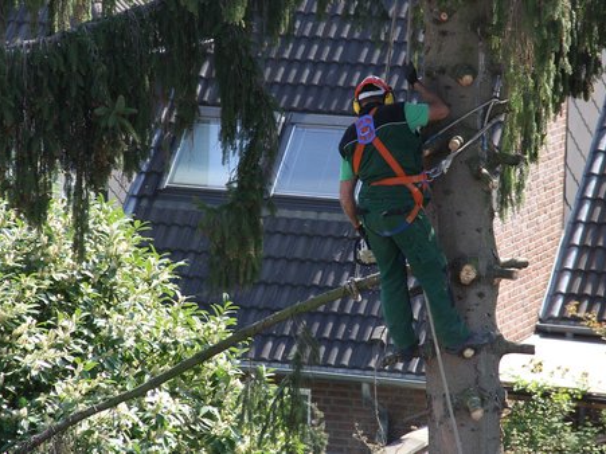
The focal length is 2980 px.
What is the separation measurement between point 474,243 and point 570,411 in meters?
9.35

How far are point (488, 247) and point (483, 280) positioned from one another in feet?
0.68

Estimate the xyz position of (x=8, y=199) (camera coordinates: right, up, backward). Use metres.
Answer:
(-1.61, 0.15, -16.28)

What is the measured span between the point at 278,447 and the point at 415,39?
11.8ft

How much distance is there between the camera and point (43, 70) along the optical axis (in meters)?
15.9

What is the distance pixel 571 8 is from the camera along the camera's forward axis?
1556 centimetres

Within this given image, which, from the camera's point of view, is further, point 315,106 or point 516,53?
point 315,106

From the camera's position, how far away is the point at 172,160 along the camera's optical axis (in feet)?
94.9

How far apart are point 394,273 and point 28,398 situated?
4101mm

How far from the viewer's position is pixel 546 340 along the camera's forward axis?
27080mm

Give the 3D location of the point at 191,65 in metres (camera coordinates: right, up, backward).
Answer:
(-0.63, 0.92, -16.91)

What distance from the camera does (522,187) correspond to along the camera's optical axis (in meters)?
18.1

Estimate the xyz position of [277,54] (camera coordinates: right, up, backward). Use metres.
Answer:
(-0.16, 1.11, -19.17)

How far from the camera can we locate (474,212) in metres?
15.8

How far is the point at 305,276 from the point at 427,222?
11159 millimetres

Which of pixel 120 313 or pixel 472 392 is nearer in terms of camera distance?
pixel 472 392

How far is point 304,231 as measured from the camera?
2714 cm

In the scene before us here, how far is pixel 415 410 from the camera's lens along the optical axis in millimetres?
24938

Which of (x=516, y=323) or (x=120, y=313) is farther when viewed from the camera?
(x=516, y=323)

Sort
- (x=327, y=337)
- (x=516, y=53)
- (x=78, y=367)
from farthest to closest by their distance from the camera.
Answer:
(x=327, y=337)
(x=78, y=367)
(x=516, y=53)

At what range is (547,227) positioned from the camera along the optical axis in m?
28.2

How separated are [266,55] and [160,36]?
91 cm

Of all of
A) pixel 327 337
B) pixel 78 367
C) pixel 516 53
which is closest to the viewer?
pixel 516 53
